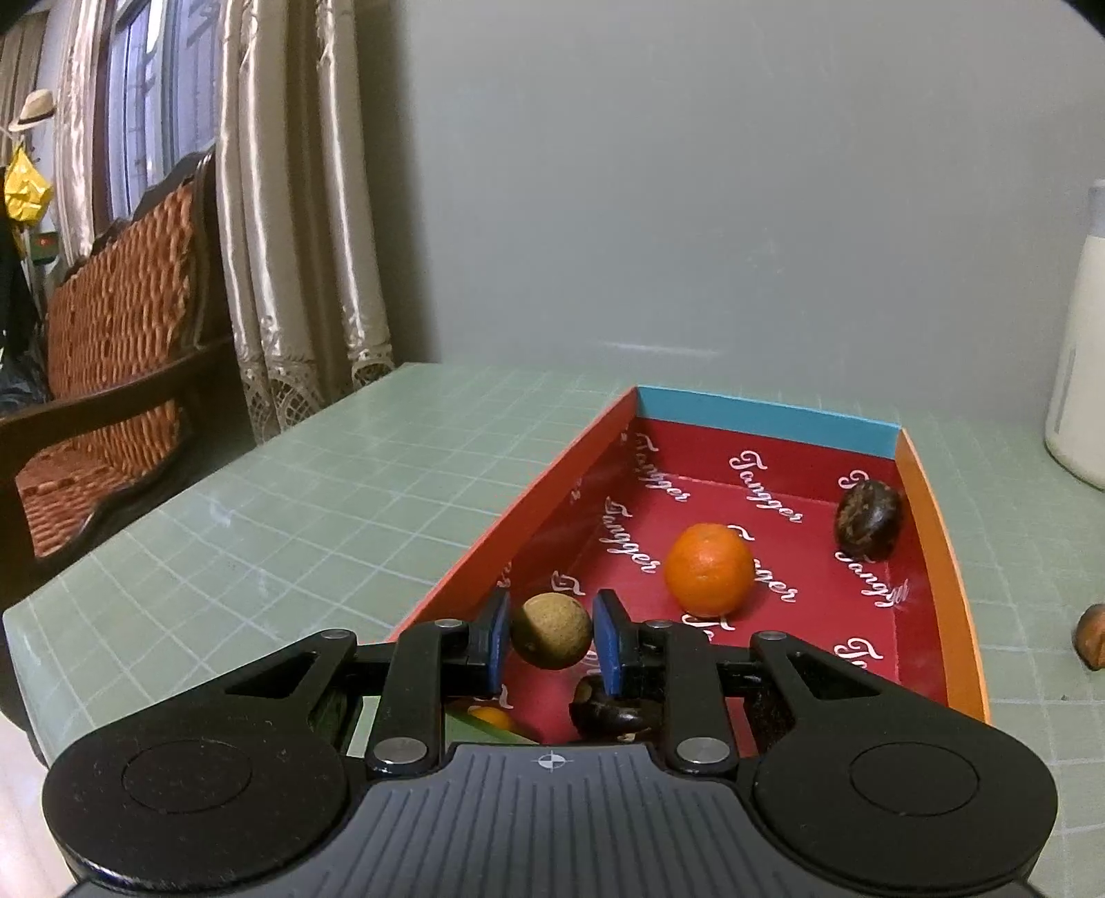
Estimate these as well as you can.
Question: Once the picture is given a quarter turn to the right, is the dark brown fruit at (872, 510) positioned lower or higher than the small tan round fruit at (550, 628)?
Answer: lower

Question: For which would a laser rangefinder at the camera measure a shorter light flight time: the small tan round fruit at (550, 628) or the dark brown fruit at (872, 510)?
Answer: the small tan round fruit

Question: If the dark brown fruit at (872, 510) were pushed directly away from the small tan round fruit at (550, 628), would it move to the left or right in the image?
Answer: right

